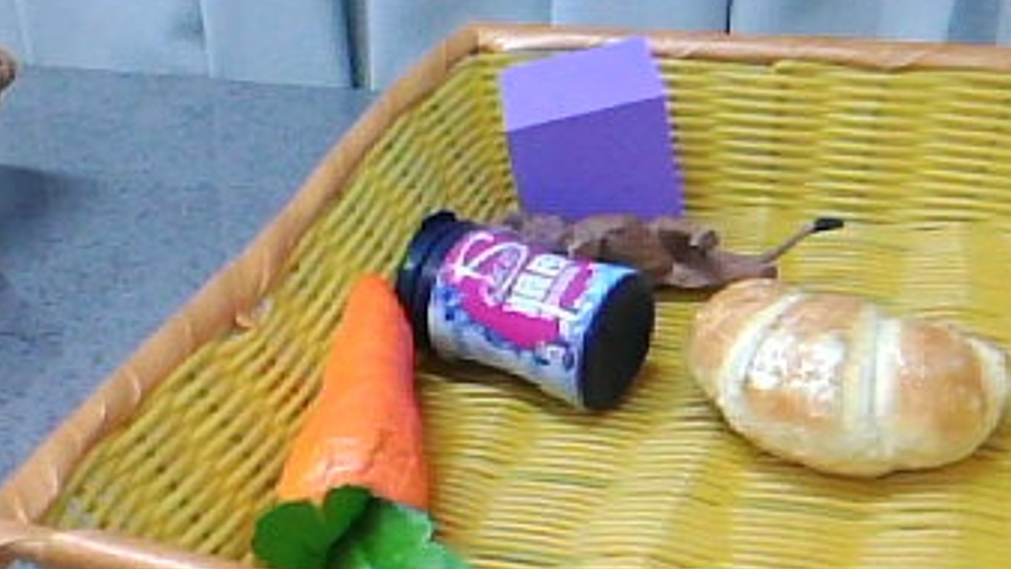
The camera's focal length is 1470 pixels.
Query: How wide do my fingers need to spread to hold the purple block?
Result: 5.8 cm
Query: Need to know how long the croissant is before moving on.
Result: 9.0 cm
Query: Can I get the width of the small jar?
Result: 4.0 cm
Query: What does the small jar measure lengthwise?
Result: 8.8 cm
Query: Measure the width of the croissant from the image.
Result: 5.1 cm
Query: At what distance from the camera does the purple block appear?
Result: 53.6 cm
Query: Calculate the distance from the croissant located at x=847, y=387 to the carrot located at x=363, y=438.
Result: 14.2 cm
